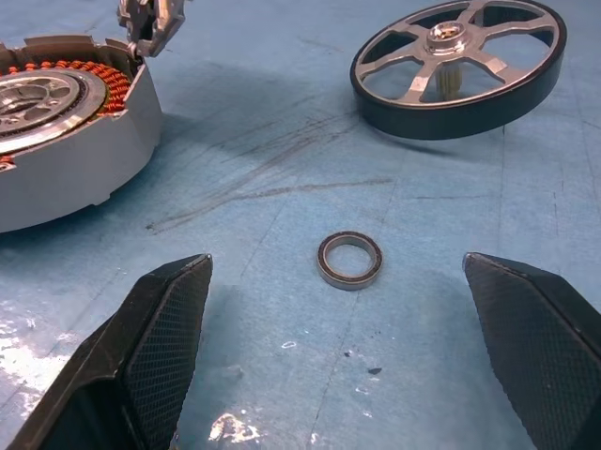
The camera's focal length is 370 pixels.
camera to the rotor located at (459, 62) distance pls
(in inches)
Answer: About 6.1 inches from the camera.
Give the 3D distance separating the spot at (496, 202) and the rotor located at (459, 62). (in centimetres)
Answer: Approximately 6.3 centimetres.
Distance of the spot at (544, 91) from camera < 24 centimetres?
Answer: Yep
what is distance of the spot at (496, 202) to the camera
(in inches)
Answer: It's about 5.4 inches away.
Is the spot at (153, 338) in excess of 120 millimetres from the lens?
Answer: Nope
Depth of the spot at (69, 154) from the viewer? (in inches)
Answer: The camera is 4.6 inches from the spot at (69, 154).
